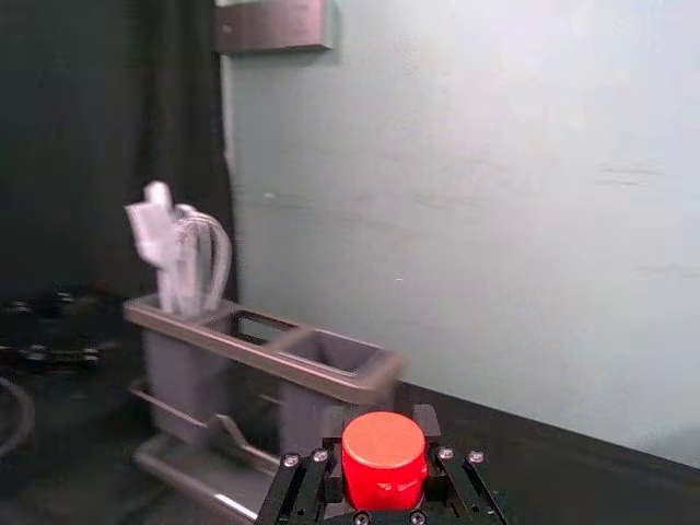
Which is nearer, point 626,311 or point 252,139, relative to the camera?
point 626,311

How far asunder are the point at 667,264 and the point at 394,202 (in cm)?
45.0

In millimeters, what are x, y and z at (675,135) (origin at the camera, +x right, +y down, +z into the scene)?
(466, -183, 609)

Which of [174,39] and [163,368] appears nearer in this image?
[163,368]

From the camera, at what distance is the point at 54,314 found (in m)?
0.442

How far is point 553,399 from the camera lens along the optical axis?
2.528 ft

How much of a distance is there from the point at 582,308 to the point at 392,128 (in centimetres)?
45.6

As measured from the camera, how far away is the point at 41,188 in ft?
2.517

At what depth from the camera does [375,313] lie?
0.894 meters

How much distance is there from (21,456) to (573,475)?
20.95 inches

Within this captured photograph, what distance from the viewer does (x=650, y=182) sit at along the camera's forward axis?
24.99 inches

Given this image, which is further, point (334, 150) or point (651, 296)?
point (334, 150)

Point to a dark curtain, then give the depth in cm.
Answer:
(111, 142), 81.7 cm

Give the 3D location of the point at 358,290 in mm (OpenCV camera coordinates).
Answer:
(20, 56, 900)

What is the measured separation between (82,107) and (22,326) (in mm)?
527

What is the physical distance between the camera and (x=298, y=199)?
91.6 cm

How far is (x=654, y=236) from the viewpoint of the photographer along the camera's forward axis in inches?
25.50

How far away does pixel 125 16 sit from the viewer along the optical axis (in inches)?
30.67
